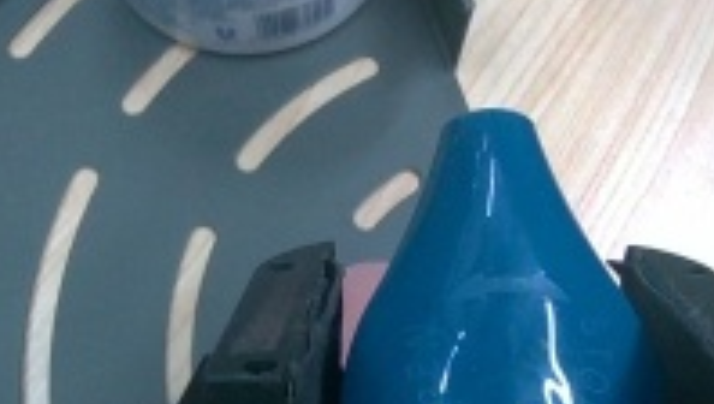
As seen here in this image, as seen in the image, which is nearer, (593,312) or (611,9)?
(593,312)

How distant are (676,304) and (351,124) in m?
0.173

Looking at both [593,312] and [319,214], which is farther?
[319,214]

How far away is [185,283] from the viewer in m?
0.235

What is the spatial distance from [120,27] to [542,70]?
137 mm

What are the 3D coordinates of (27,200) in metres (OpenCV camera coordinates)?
(-0.098, 0.000, 0.243)

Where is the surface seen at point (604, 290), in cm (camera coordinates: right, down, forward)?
(2.9, 1.1, 9.1)

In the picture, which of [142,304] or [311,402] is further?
[142,304]

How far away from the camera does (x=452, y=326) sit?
0.088 m

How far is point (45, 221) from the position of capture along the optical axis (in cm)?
24.1

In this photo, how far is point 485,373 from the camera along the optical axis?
3.35 inches

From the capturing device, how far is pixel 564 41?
265 millimetres

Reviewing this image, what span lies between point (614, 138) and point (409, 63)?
2.80 inches

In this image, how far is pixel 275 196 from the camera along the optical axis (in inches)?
9.63

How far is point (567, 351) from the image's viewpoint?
8.5cm

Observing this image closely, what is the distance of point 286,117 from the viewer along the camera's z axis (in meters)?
0.253

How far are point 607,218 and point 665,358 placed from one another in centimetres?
16.3

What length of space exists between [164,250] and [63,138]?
0.048 metres

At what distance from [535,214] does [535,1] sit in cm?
19.3

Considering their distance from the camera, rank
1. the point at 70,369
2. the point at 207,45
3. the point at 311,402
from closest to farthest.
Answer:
the point at 311,402, the point at 70,369, the point at 207,45

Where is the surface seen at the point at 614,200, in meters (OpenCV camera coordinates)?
(0.083, 0.000, 0.247)

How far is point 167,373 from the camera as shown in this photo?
227 mm

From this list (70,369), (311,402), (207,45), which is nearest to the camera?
(311,402)
